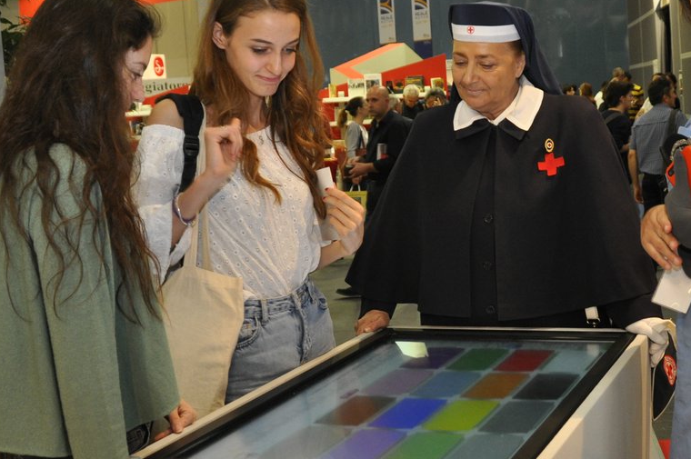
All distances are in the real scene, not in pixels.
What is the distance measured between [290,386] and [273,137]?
24.1 inches

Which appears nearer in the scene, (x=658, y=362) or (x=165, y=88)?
(x=658, y=362)

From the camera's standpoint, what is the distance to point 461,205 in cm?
241

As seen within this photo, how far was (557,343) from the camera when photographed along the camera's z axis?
2103 millimetres

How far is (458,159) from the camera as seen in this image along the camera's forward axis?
97.2 inches

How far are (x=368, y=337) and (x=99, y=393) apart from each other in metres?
0.79

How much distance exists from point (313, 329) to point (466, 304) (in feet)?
1.29

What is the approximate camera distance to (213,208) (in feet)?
7.00

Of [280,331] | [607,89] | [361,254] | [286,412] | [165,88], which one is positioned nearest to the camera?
[286,412]

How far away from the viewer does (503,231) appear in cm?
236

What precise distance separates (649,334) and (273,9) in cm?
101

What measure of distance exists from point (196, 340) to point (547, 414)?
0.72 metres

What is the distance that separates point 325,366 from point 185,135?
54cm

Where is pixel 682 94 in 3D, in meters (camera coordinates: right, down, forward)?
(3.89, -1.56, 11.86)

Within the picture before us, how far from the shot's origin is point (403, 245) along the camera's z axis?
2540 mm

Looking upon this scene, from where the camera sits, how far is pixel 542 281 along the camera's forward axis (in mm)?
2351

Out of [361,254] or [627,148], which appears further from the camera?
[627,148]

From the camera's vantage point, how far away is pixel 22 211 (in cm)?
160

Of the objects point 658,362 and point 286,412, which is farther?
point 658,362

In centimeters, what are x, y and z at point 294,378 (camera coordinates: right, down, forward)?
(-9, 27, 193)

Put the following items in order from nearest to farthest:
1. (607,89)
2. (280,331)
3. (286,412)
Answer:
(286,412) < (280,331) < (607,89)

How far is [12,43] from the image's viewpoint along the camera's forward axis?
3.43 meters

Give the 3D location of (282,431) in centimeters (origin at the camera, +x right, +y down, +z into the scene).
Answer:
(-10, 32, 166)
